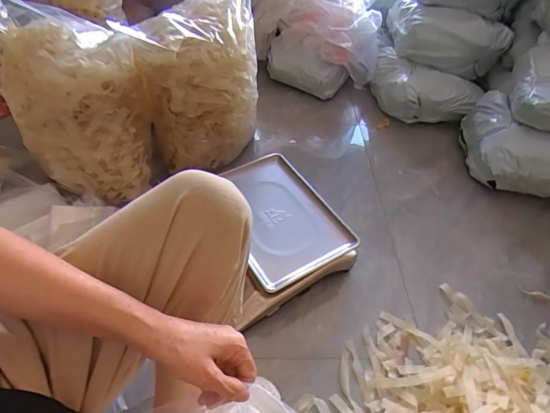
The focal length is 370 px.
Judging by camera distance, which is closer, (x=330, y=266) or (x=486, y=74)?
(x=330, y=266)

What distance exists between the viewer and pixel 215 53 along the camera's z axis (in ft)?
2.593

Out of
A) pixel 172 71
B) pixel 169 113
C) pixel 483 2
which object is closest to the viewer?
pixel 172 71

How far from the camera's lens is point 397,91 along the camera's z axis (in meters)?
1.099

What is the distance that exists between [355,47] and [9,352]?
3.581 feet

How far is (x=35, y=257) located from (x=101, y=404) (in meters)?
0.176

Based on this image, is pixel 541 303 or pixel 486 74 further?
pixel 486 74

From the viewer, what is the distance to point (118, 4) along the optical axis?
113.7cm

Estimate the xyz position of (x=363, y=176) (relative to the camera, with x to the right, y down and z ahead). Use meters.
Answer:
(0.249, -0.084, 1.028)

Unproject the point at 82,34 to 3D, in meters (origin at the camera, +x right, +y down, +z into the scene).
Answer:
(-0.382, -0.342, 0.727)

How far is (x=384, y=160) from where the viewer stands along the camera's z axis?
43.84 inches

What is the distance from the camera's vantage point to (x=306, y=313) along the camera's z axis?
31.17 inches

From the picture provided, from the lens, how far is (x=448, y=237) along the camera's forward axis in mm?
913

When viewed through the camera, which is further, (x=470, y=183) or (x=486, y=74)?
(x=486, y=74)

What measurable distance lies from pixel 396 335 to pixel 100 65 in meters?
0.791

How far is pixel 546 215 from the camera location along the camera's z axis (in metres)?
0.989

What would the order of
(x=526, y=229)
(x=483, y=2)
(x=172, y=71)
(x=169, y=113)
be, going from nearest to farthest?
(x=172, y=71) → (x=169, y=113) → (x=526, y=229) → (x=483, y=2)

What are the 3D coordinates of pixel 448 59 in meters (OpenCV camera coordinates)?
(0.525, -0.444, 1.104)

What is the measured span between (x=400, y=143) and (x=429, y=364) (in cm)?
67.1

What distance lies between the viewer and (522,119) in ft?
3.017

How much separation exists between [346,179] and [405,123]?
0.335 metres

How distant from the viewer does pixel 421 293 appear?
827mm

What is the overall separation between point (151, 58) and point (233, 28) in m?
0.205
